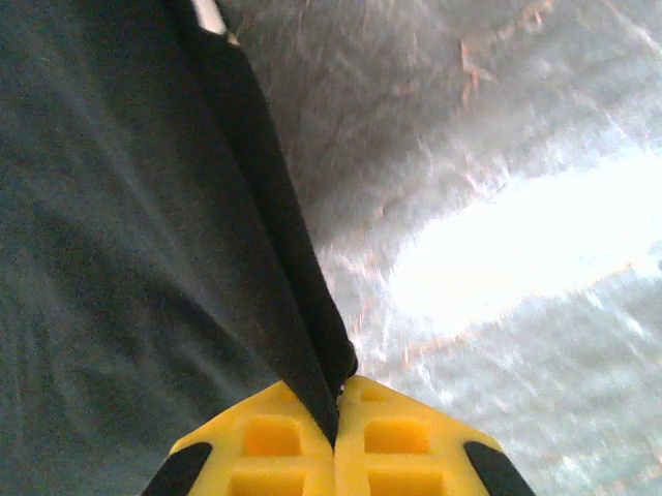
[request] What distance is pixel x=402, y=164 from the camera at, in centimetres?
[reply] 11.4
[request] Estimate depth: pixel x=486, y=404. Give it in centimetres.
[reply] 16.5
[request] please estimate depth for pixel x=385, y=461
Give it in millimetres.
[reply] 59
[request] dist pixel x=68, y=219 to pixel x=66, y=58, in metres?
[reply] 0.076
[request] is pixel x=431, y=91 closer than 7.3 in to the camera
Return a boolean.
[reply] True
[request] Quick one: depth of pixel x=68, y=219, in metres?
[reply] 0.172
